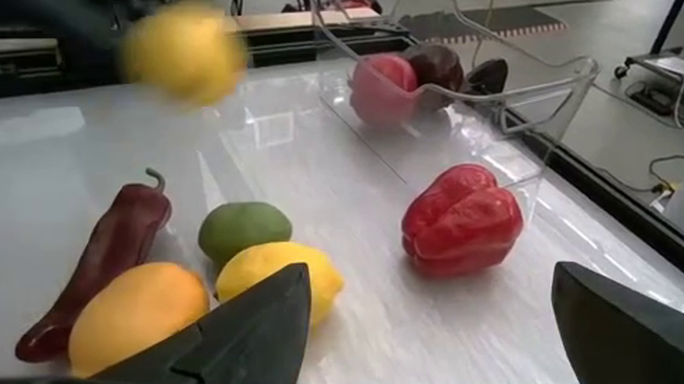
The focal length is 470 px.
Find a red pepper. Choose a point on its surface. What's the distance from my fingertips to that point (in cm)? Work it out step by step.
Where the fingertips would meet: at (432, 286), depth ≈ 10.9 cm
Red pepper: at (464, 216), depth ≈ 29.6 cm
Forward = object depth − fingertip depth = 29.6 − 10.9 = 18.7 cm
Right of the fingertips ≈ 3.8 cm
Down from the fingertips ≈ -1.2 cm
Straight-line distance = √(forward² + right² + down²) = √(18.7² + 3.8² + (-1.2)²) = 19.1 cm
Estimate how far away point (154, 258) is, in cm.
31.7
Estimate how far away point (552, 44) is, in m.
3.478
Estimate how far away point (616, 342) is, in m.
0.081
